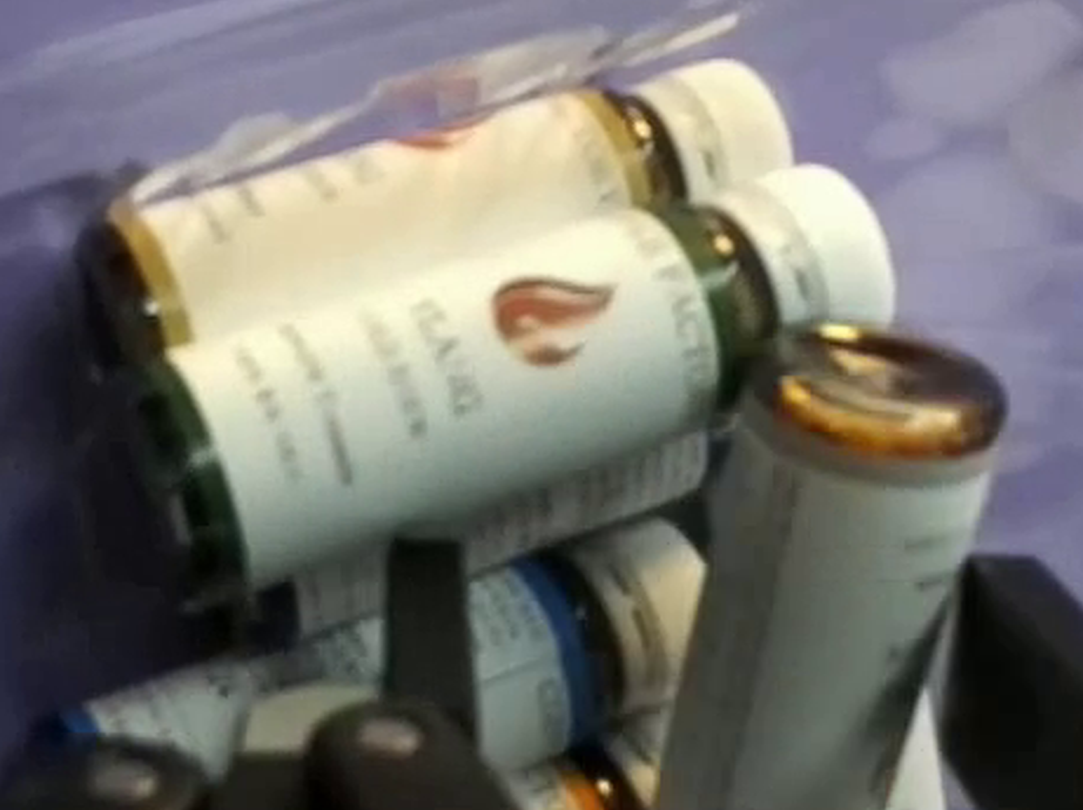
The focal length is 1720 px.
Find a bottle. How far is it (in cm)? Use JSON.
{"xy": [236, 254], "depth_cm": 17.1}
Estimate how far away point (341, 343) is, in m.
0.16
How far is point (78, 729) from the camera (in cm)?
18.2
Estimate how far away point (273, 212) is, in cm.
17.4
